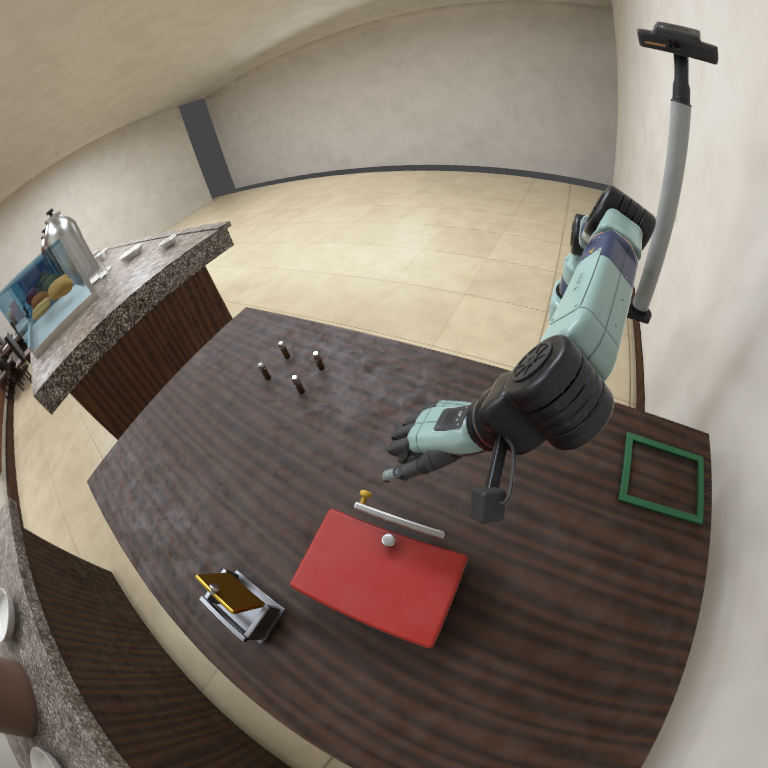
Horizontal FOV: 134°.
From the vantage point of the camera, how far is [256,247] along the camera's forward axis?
3728mm

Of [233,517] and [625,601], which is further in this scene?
[233,517]

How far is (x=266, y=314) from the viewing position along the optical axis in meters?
1.01

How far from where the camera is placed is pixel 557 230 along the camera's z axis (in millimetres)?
2828

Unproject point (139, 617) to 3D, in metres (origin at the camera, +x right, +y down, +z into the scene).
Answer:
(-1.225, 1.170, 1.021)

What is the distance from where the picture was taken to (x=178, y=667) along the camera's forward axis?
868 mm

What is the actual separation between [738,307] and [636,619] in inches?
35.21

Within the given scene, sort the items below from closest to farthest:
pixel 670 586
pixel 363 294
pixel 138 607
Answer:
pixel 670 586 → pixel 138 607 → pixel 363 294

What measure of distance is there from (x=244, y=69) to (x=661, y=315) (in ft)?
30.06

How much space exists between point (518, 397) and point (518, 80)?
6.33 meters

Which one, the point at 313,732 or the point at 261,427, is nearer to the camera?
the point at 313,732

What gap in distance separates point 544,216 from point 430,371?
3495mm

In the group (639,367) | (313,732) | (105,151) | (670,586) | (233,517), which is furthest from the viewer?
(105,151)

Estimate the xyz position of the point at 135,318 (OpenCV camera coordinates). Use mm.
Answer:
(-1071, -282, 1115)

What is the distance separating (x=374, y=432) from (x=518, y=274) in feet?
7.31

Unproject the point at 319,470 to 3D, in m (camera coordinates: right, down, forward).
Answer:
(-0.122, 0.163, 0.599)

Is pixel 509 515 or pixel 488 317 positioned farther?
pixel 488 317

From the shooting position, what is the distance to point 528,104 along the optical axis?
12.176 ft

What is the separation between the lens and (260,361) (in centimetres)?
84.8

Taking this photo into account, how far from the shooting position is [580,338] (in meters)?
0.24

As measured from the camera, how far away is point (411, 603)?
362 millimetres

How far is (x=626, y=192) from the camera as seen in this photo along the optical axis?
2330mm

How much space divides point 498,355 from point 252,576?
1.68 meters
